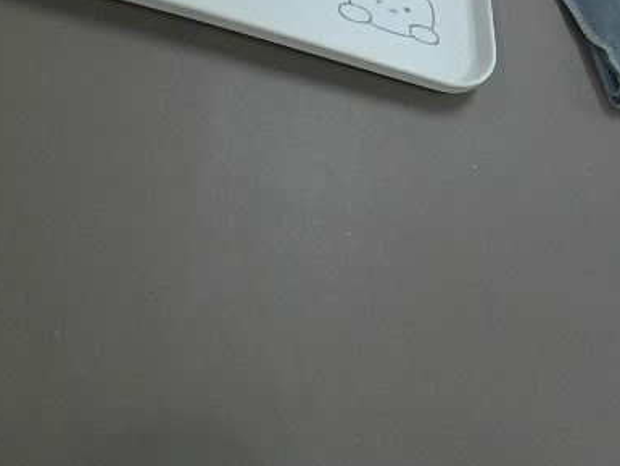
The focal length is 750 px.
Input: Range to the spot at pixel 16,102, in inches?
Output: around 12.2 in
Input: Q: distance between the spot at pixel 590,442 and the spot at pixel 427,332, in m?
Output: around 0.092 m
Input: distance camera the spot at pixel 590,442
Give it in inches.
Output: around 13.2 in
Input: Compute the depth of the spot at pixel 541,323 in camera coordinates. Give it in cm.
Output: around 35.6 cm
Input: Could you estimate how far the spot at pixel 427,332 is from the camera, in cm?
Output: around 33.1 cm
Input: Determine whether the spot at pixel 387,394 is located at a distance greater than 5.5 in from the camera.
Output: yes
